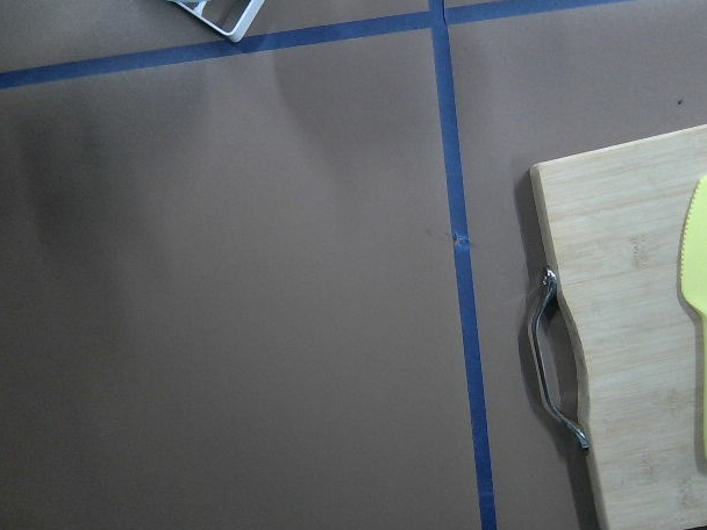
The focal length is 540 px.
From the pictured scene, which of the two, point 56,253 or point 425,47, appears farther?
point 56,253

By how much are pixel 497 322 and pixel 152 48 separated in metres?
0.270

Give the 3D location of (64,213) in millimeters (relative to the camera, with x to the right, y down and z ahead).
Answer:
(-182, -33, 342)

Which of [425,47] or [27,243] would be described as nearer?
[425,47]

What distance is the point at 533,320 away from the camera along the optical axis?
33.0 centimetres

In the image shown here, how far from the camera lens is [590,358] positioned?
0.318 meters

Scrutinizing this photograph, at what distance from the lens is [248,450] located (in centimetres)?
34.8

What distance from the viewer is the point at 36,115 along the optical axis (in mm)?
339

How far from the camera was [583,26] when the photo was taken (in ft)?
1.035

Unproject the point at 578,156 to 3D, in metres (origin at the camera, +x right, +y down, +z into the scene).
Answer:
(0.129, -0.063, 0.310)

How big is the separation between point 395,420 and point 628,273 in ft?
0.541

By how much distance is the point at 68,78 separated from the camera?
336mm

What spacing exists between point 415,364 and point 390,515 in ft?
0.330

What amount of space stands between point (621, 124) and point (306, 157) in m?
0.189

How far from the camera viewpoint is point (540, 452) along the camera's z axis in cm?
33.9

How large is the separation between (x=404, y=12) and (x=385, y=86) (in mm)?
45

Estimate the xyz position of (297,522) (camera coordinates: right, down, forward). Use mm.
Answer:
(-36, 167, 351)

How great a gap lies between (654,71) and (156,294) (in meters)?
0.331

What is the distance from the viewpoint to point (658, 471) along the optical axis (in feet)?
1.055

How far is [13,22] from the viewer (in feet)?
1.100
